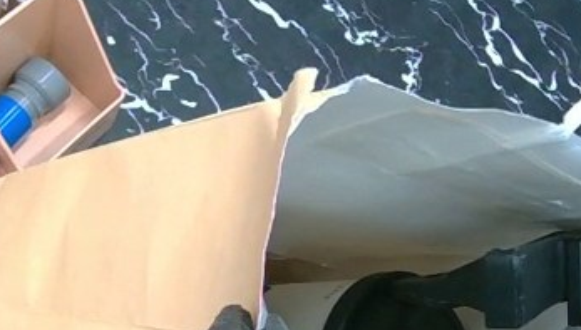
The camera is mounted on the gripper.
[INFO] deeper object, pixel x=109, y=213 vs pixel x=86, y=82: pixel x=86, y=82
[INFO] deeper object, pixel x=193, y=300 vs pixel x=457, y=295: pixel x=457, y=295
[INFO] deeper object, pixel x=54, y=282 vs pixel x=467, y=4: pixel x=467, y=4
